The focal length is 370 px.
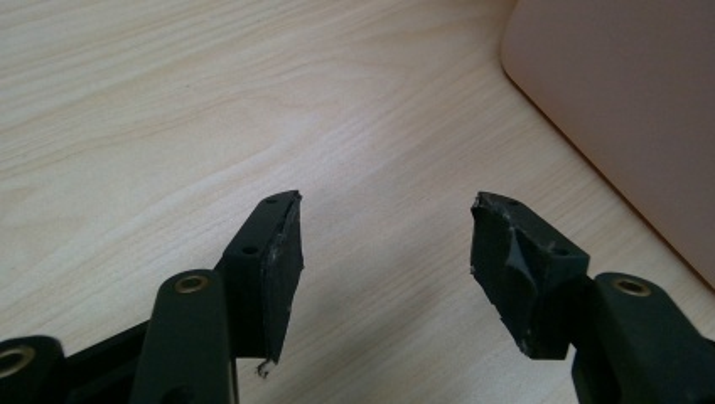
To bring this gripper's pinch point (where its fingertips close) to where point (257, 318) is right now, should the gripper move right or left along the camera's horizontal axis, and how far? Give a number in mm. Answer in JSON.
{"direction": "left", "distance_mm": 29}

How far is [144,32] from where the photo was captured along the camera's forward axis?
0.164 meters

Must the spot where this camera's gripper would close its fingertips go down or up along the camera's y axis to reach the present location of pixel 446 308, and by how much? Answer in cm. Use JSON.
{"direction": "down", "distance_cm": 2.8}

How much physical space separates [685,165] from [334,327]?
0.123 meters

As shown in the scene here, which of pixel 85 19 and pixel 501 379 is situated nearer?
pixel 501 379

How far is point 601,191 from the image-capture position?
14.3 cm

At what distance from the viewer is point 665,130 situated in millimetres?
116

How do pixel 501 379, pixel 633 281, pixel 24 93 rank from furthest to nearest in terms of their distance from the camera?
pixel 24 93 > pixel 501 379 > pixel 633 281

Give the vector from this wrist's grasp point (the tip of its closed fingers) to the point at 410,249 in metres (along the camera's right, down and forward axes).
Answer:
(0.009, 0.010, 0.017)

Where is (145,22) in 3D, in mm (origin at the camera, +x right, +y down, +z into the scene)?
(-97, -83, 167)

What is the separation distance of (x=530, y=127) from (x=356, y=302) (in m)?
0.103

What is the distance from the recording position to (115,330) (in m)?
0.115

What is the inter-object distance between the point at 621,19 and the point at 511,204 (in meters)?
0.074

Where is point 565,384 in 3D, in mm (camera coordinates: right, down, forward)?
(66, 58, 115)

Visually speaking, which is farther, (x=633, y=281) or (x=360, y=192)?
(x=360, y=192)

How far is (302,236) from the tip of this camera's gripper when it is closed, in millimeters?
33

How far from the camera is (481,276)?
9.5cm

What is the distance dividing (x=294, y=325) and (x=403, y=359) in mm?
37

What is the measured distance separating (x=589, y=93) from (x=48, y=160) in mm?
203

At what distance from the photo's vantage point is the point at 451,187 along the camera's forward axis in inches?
5.54

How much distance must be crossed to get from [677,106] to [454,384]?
0.357 feet

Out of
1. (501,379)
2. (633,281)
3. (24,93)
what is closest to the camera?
(633,281)

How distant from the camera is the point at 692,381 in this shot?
4.9 cm

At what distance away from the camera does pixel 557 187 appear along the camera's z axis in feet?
0.470

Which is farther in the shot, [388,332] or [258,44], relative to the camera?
[258,44]

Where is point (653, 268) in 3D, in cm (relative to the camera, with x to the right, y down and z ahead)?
(10.7, 2.4, 13.2)

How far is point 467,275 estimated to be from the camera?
128 millimetres
